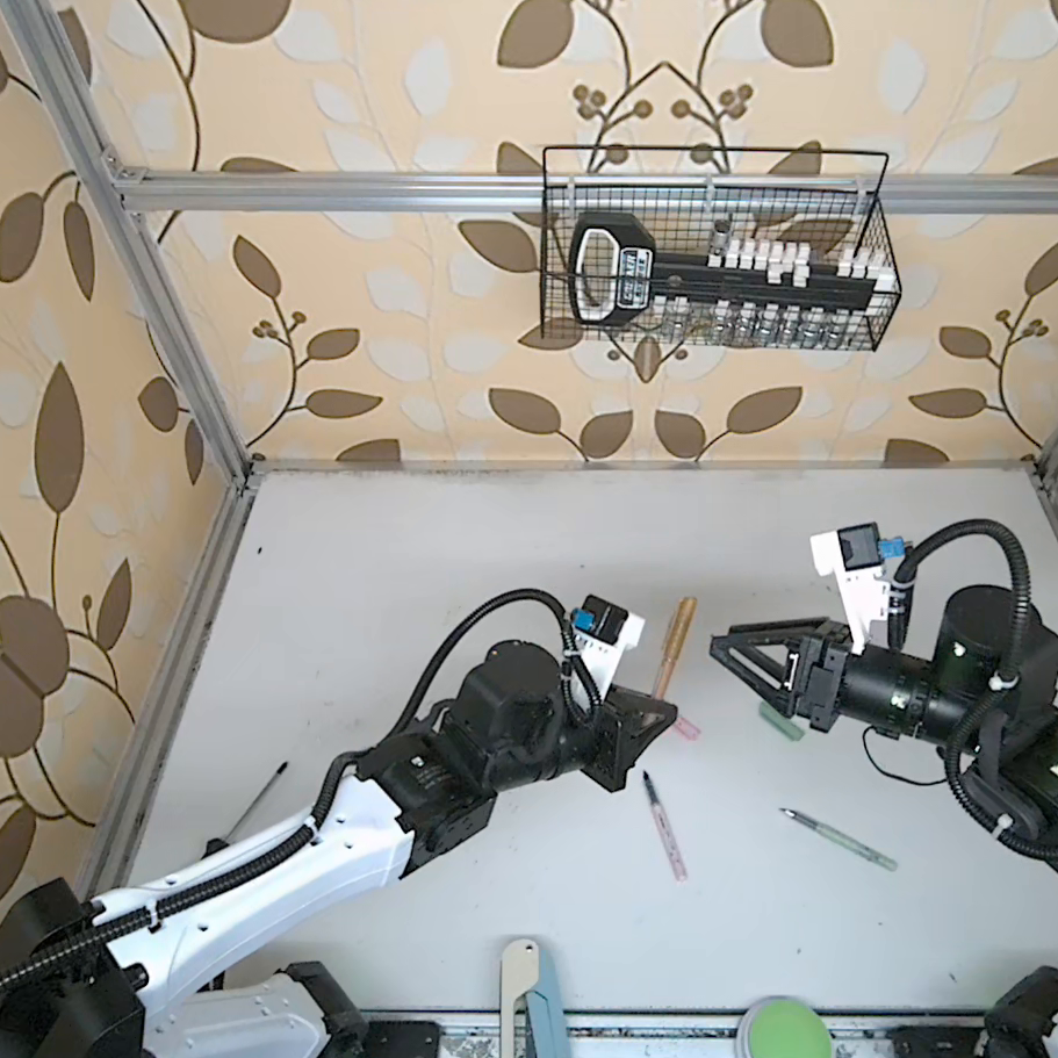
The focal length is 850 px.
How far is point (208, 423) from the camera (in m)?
1.188
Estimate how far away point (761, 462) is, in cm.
124.5
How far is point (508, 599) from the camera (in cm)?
72.9
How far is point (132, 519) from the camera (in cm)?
102.5
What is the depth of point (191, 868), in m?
0.480
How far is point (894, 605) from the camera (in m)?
0.615
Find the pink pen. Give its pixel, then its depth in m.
(670, 843), 0.882 m
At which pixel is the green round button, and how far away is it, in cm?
(784, 1048), 77.4 cm
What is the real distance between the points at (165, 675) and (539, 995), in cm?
62.5
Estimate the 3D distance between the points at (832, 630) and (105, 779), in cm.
83.3
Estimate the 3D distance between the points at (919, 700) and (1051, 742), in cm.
8.4
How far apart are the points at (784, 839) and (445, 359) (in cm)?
71.6
